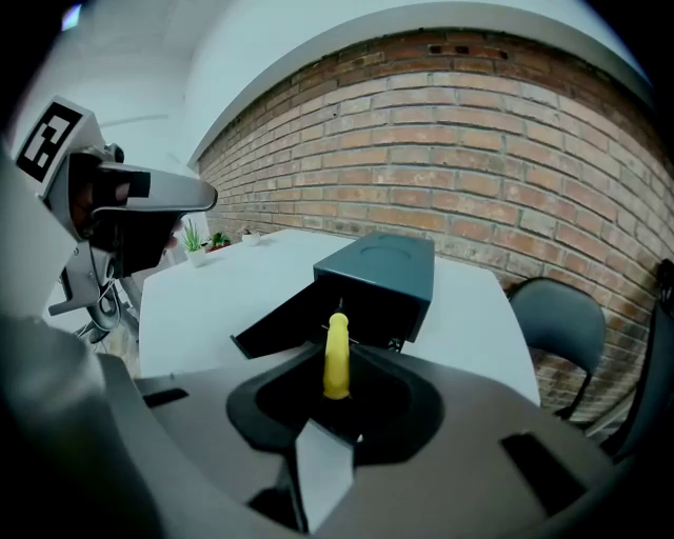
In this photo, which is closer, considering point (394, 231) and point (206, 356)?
point (206, 356)

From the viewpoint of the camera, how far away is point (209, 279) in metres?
0.297

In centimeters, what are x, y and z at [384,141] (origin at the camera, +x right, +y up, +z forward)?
(13.1, 35.6, 37.3)

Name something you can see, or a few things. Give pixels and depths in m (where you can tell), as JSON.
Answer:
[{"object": "screwdriver handle", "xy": [335, 356]}, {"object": "container", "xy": [385, 267], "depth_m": 0.202}]

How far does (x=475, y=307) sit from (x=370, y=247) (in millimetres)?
211

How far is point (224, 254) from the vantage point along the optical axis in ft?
1.415

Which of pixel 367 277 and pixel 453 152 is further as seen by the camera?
pixel 453 152

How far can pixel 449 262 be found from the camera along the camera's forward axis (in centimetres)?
38.0

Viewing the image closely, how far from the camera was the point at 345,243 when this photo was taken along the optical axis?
514 millimetres

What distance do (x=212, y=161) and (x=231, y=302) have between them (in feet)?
5.189

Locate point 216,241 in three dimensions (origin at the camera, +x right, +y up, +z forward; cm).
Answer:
(-106.6, 22.4, 118.3)

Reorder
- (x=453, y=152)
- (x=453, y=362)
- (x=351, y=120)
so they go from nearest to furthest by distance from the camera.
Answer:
(x=453, y=362), (x=453, y=152), (x=351, y=120)

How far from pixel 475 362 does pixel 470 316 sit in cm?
9.0

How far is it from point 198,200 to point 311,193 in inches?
21.31

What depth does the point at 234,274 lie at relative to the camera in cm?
32.2

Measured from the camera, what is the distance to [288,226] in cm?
72.7

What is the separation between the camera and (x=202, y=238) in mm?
1619

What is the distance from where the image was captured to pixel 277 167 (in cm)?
63.3
